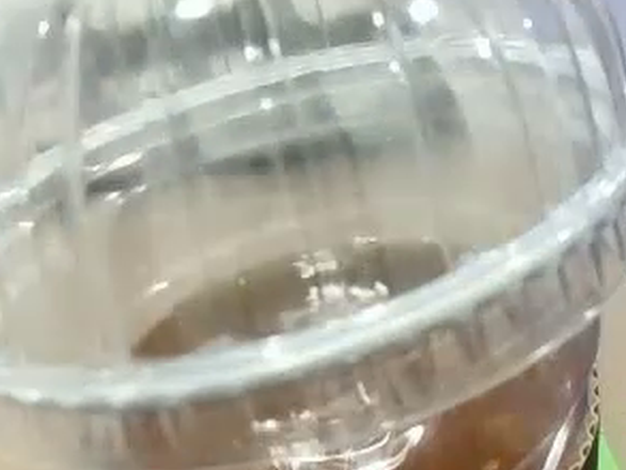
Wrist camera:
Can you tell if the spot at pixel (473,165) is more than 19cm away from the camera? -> No
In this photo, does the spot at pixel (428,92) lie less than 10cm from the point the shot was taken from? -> Yes
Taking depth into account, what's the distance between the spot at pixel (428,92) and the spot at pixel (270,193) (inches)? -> The distance is about 0.8in.
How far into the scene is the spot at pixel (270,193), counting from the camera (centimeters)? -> Depth: 7.8cm.
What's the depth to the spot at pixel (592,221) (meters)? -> 0.073m, roughly.
